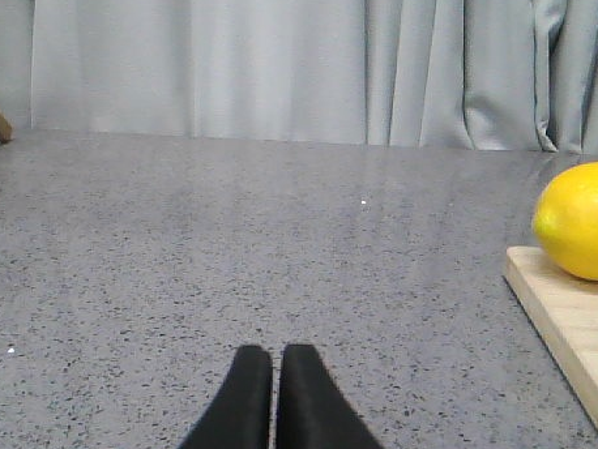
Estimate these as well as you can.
Prompt: What is the depth value of pixel <133, 257>? A rough figure will do.
Response: Roughly 16 inches.

Prompt: Say the depth of pixel <7, 255>. A rough figure will do.
Response: It's about 16 inches away.

Prompt: Guess how far pixel <516, 81> is from the lens. A rough figure will do.
Response: It's roughly 27 inches from the lens.

